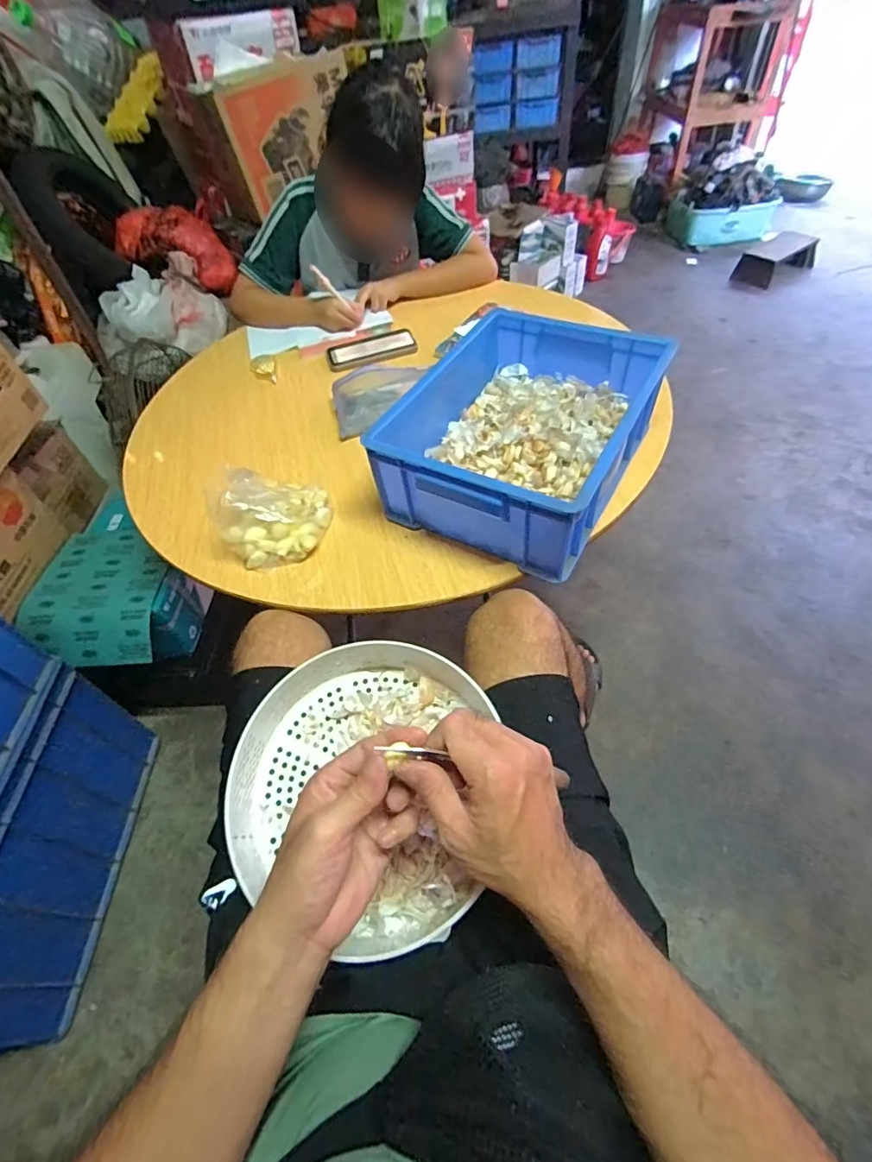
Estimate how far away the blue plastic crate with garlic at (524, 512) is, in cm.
63.8
